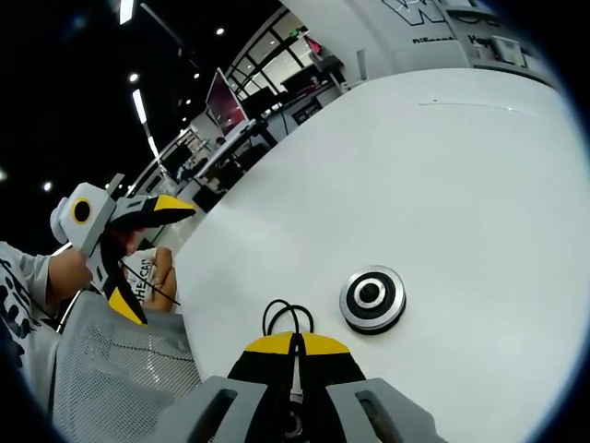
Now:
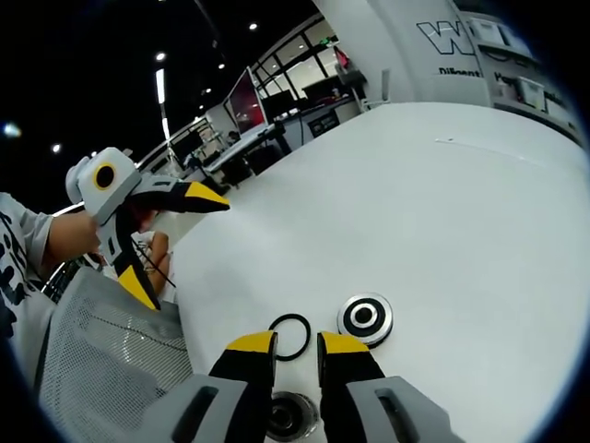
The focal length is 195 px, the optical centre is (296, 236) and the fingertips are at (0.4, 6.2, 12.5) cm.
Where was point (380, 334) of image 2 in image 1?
[393, 313]
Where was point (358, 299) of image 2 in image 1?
[360, 275]
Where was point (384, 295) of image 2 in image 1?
[391, 267]
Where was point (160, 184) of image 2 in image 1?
[133, 205]
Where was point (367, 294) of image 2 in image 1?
[370, 268]
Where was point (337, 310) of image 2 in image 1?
[339, 292]
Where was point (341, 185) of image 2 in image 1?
[328, 164]
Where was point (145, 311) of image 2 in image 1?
[148, 327]
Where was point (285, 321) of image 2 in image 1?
[285, 313]
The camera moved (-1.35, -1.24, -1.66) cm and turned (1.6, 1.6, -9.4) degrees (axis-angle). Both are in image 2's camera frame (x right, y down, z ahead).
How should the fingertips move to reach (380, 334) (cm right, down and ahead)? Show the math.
In image 1: (393, 313)
Lens distortion: too large to triangulate
Depth ≈ 11.3 cm
Right of the camera ≈ 5.8 cm
Down from the camera ≈ 6.7 cm
Offset = (right, down, depth) − fingertips = (5.8, 6.7, 11.3) − (0.4, 6.2, 12.5) = (5.4, 0.5, -1.2) cm
Between the fingers? no
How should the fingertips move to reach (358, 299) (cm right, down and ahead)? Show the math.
In image 1: (360, 275)
Lens distortion: too large to triangulate
Depth ≈ 14.1 cm
Right of the camera ≈ 4.8 cm
Down from the camera ≈ 4.9 cm
Offset = (right, down, depth) − fingertips = (4.8, 4.9, 14.1) − (0.4, 6.2, 12.5) = (4.4, -1.3, 1.6) cm
Between the fingers? no
